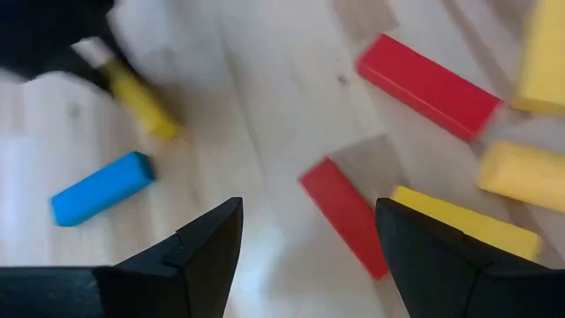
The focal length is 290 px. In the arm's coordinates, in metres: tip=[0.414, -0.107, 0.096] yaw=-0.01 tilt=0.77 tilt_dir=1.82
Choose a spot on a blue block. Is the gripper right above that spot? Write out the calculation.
Blue block: pixel (101, 187)
Spot straight below the gripper: (331, 238)
Error right in the image ≈ -0.160 m
Error up in the image ≈ 0.036 m
Image right, in the arm's axes = (cos(yaw), sin(yaw)) = (cos(-0.01), sin(-0.01)) = (1.000, -0.010)
Image up, in the arm's axes = (-sin(yaw), cos(yaw)) = (0.010, 1.000)
Move = error right × image right + error up × image up = -0.160 × (1.000, -0.010) + 0.036 × (0.010, 1.000) = (-0.160, 0.038) m
New position = tip + move = (0.414, -0.107) + (-0.160, 0.038) = (0.254, -0.069) m
Length of the move = √((-0.160)² + 0.038²) = 0.164 m
Lined up (within 0.02 m)? 0.164 ≥ 0.02, so no
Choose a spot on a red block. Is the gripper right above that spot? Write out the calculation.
Red block: pixel (347, 215)
Spot straight below the gripper: (331, 238)
Error right in the image ≈ 0.011 m
Error up in the image ≈ 0.011 m
Image right, in the arm's axes = (cos(yaw), sin(yaw)) = (cos(-0.01), sin(-0.01)) = (1.000, -0.010)
Image up, in the arm's axes = (-sin(yaw), cos(yaw)) = (0.010, 1.000)
Move = error right × image right + error up × image up = 0.011 × (1.000, -0.010) + 0.011 × (0.010, 1.000) = (0.011, 0.011) m
New position = tip + move = (0.414, -0.107) + (0.011, 0.011) = (0.425, -0.096) m
Length of the move = √(0.011² + 0.011²) = 0.016 m
Lined up (within 0.02 m)? 0.016 < 0.02, so yes
